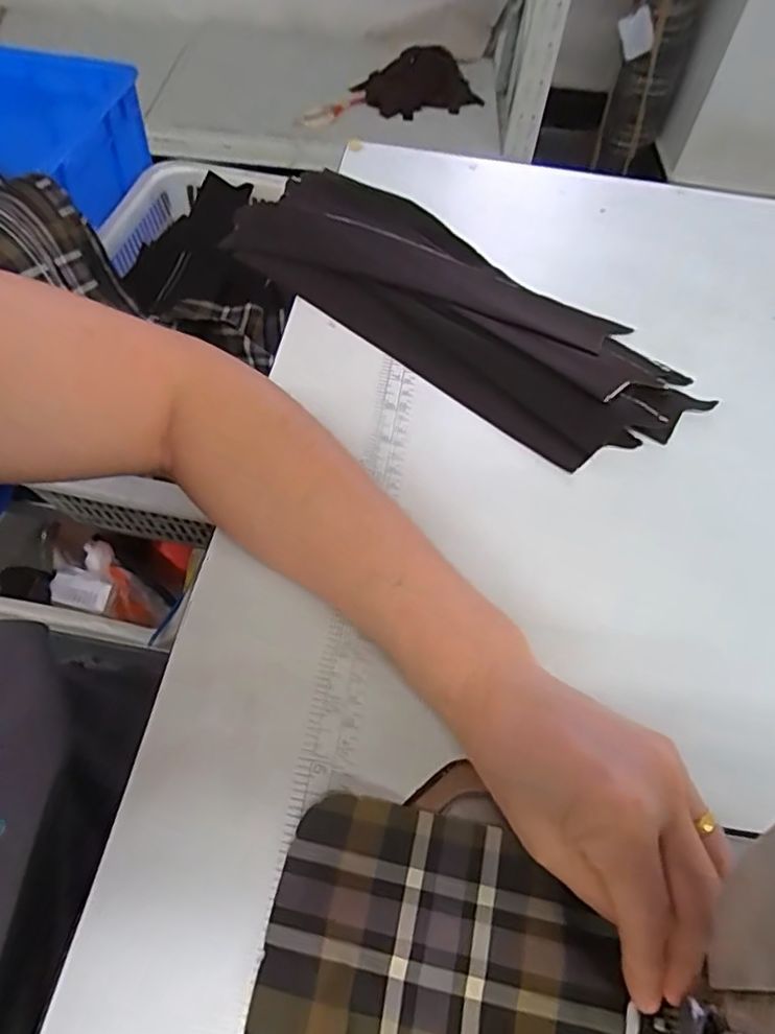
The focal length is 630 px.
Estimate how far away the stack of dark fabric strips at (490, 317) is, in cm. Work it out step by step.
Opposite edges: (280, 196), (667, 441)
Actual span ≈ 30.7 cm
Span in pixels = √((667 − 280)² + (441 − 196)²) = 458 px
Distance = focal length × actual span / span in pixels = 630 × 30.7 / 458 = 42.2 cm
